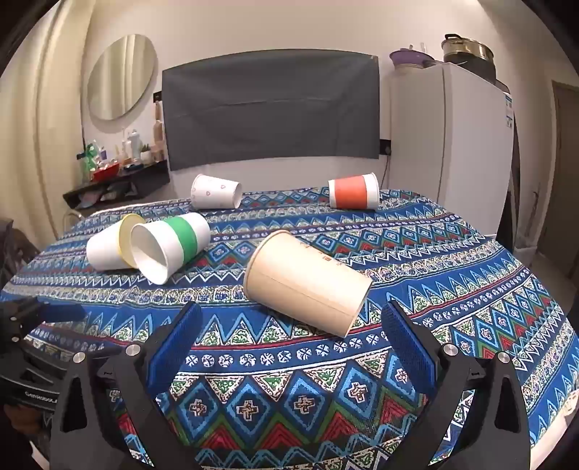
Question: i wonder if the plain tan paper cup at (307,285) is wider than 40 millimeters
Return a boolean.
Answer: True

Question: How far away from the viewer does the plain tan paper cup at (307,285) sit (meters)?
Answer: Approximately 0.151 meters.

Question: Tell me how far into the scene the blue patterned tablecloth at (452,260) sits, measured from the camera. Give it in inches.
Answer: Approximately 9.7 inches.

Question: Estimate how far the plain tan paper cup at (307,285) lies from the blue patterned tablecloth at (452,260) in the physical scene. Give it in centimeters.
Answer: Approximately 23.2 centimeters.

